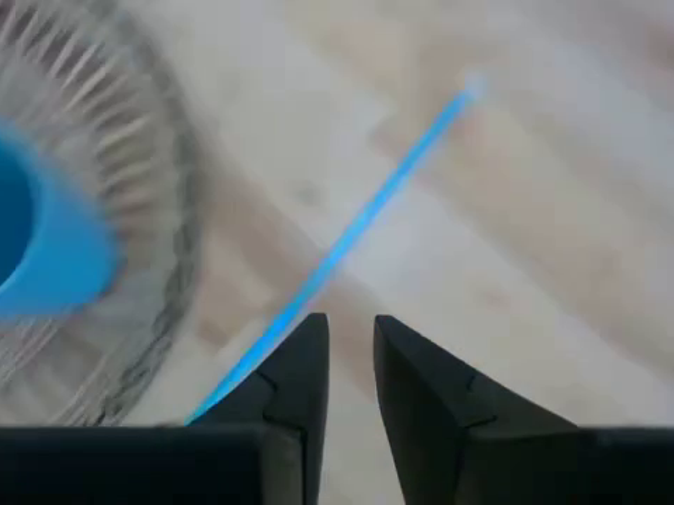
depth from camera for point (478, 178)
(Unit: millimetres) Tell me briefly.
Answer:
It's 241 millimeters away.
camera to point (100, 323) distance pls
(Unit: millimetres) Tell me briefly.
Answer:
251 millimeters or so.
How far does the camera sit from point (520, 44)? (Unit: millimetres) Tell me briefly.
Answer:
The camera is 258 millimeters from point (520, 44).
